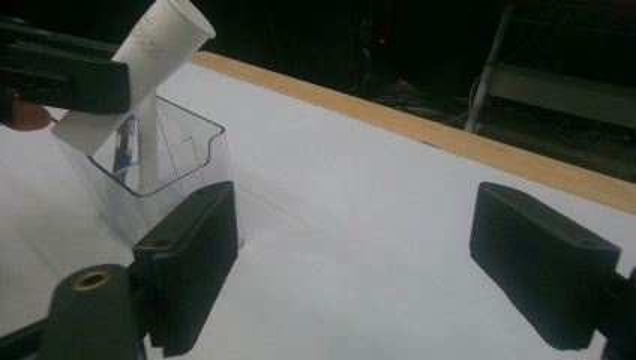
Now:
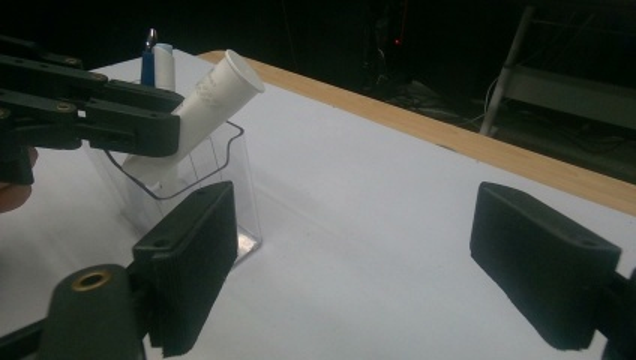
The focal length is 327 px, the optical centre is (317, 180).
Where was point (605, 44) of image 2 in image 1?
[581, 41]
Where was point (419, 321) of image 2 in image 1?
[401, 313]
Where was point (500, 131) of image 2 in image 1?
[484, 128]
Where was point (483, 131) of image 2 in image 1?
[468, 128]
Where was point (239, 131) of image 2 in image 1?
[219, 129]
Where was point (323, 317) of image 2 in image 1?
[306, 312]
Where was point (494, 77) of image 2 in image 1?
[477, 75]
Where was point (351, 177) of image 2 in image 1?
[335, 175]
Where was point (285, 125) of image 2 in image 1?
[269, 124]
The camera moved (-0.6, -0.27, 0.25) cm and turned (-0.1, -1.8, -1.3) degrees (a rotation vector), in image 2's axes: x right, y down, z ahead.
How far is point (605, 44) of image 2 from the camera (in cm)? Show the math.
In image 1: (581, 41)
Lens distortion: small
Corrected for the turn = (581, 41) rotated by (0.1, 1.8, 1.3) degrees = (602, 43)
Parallax in x = 602 - 605 = -3 px, too small to triangulate
Depth by eye ≈ 148.8 cm
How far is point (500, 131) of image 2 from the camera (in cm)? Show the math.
In image 1: (484, 128)
Lens distortion: small
Corrected for the turn = (484, 128) rotated by (0.1, 1.8, 1.3) degrees = (498, 131)
Parallax in x = 498 - 500 = -2 px, too small to triangulate
Depth by eye ≈ 177.8 cm
